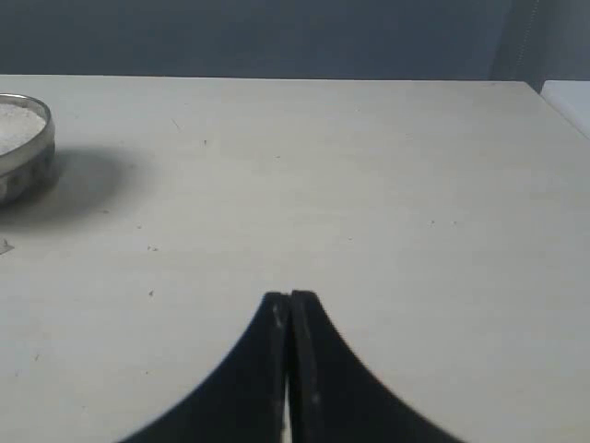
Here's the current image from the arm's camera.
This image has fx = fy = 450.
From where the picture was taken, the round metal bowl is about fifteen inches away.
